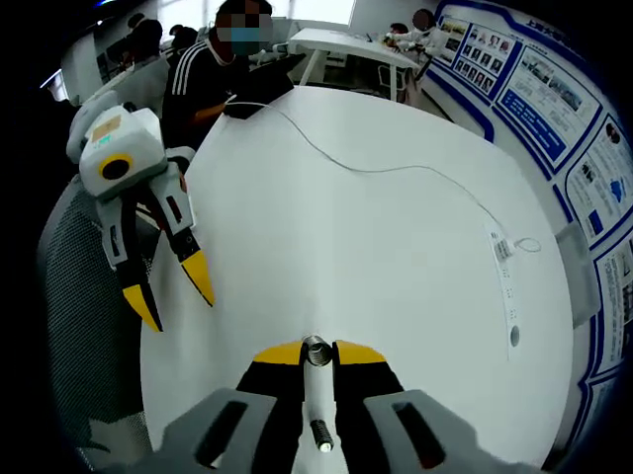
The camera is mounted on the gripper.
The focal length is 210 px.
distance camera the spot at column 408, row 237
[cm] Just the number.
28.7
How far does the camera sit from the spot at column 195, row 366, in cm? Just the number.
17.3
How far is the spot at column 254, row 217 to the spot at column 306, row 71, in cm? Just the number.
175.0
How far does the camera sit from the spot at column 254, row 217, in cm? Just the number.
26.7
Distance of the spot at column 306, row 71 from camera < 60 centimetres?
No
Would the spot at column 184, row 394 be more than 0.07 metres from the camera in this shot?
Yes
